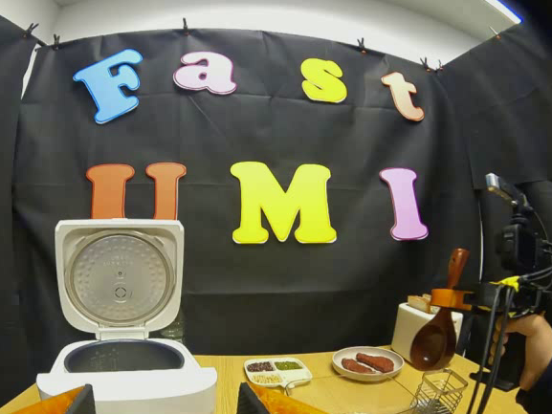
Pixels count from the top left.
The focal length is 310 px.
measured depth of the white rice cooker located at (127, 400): 0.227 m
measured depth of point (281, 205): 0.959 m
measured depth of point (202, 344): 0.808 m
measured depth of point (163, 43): 0.981 m
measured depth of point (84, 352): 0.385 m
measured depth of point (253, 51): 1.052 m
